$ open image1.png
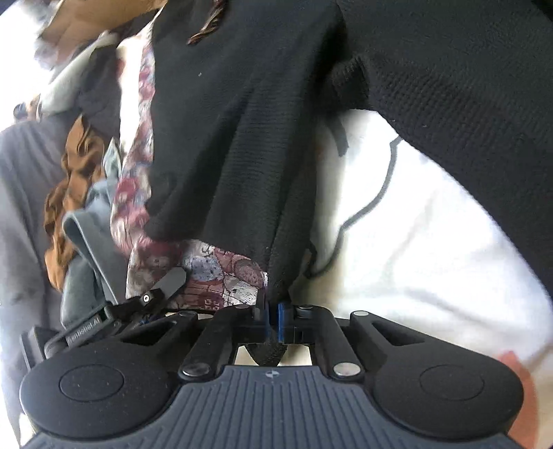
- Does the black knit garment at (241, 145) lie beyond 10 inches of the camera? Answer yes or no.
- no
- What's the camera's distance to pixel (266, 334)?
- approx. 3.8 inches
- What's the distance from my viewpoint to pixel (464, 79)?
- approx. 2.9 inches
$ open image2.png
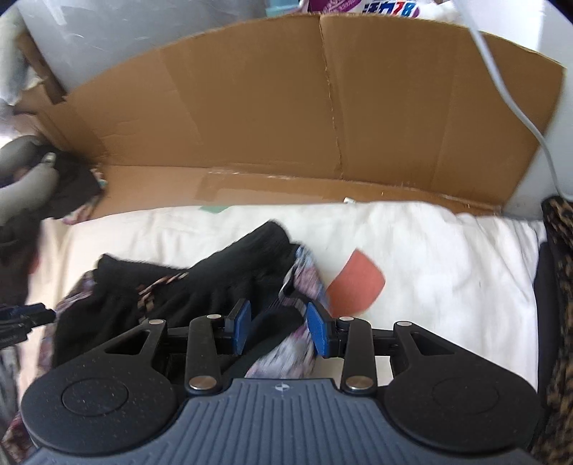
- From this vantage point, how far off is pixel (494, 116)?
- approx. 6.7 inches
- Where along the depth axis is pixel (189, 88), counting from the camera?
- approx. 11.4 inches
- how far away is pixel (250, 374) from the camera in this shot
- approx. 7.6 inches
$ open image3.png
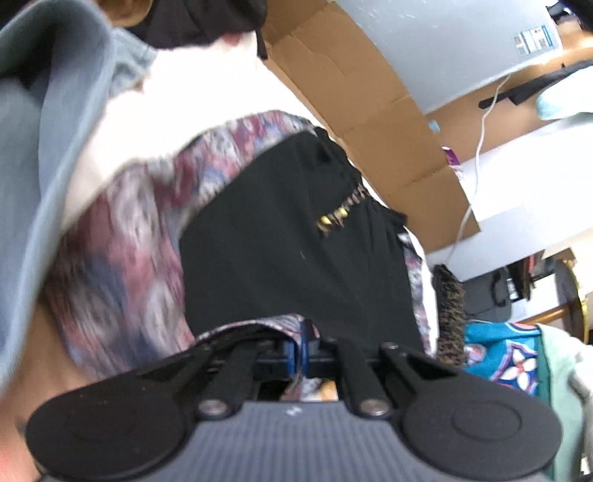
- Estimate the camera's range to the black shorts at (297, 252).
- approx. 11.6 inches
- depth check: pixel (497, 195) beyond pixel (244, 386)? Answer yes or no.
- yes
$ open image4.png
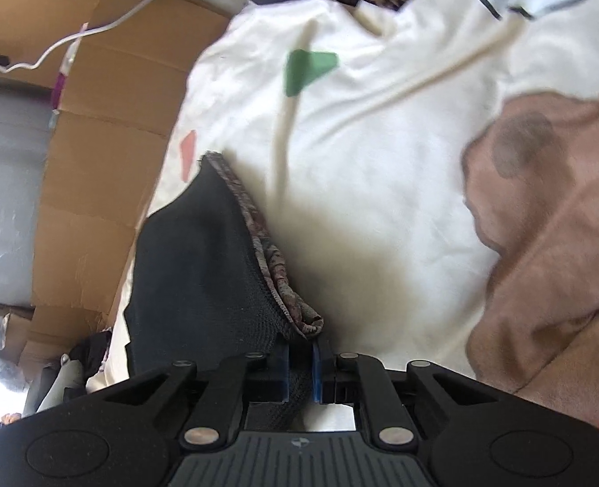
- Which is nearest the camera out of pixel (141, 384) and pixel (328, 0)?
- pixel (141, 384)
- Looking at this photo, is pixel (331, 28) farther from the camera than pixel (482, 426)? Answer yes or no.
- yes
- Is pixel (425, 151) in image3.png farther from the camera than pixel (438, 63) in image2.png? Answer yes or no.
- yes
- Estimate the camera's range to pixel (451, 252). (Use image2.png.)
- approx. 9.0 inches
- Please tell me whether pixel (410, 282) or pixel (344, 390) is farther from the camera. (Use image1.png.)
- pixel (410, 282)
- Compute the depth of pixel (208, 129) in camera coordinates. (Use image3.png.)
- approx. 9.7 inches
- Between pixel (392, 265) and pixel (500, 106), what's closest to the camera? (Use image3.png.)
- pixel (392, 265)
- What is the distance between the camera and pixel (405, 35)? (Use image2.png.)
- approx. 5.9 inches
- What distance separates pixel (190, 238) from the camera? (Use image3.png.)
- approx. 7.8 inches
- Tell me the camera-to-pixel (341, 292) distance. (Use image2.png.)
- approx. 9.9 inches
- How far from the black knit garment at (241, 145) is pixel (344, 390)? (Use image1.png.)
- approx. 5.5 inches
